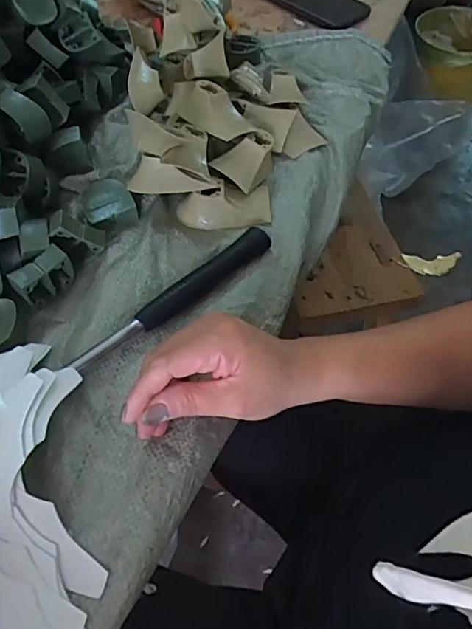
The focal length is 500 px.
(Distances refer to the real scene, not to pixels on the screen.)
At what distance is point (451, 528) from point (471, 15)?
1697 mm

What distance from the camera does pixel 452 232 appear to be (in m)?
1.354

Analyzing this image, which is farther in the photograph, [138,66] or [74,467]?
[138,66]

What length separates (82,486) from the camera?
33.6 cm

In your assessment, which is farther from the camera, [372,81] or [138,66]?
[372,81]

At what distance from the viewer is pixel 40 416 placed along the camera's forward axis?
1.063ft

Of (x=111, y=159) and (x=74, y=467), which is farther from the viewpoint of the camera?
(x=111, y=159)

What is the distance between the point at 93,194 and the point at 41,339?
0.457 ft

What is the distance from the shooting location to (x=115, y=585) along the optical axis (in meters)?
0.310

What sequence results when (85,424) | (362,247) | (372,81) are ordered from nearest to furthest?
(85,424)
(372,81)
(362,247)

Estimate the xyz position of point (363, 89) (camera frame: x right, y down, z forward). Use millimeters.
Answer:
(148, -263, 566)

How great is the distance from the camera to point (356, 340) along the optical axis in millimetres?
377

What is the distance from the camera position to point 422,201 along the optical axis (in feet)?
4.762

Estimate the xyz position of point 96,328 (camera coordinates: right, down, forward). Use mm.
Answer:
(-107, 10, 385)

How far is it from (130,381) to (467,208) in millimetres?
1357

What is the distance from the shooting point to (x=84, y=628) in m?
0.298

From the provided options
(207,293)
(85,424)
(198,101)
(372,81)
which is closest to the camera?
(85,424)

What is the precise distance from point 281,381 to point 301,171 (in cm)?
24.1

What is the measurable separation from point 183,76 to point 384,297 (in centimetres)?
42.0

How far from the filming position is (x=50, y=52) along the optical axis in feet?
1.632

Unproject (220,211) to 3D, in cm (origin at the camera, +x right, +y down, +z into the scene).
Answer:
(-1.5, -9.3, 44.1)

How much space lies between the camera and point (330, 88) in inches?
21.58

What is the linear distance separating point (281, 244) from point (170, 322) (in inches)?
4.88
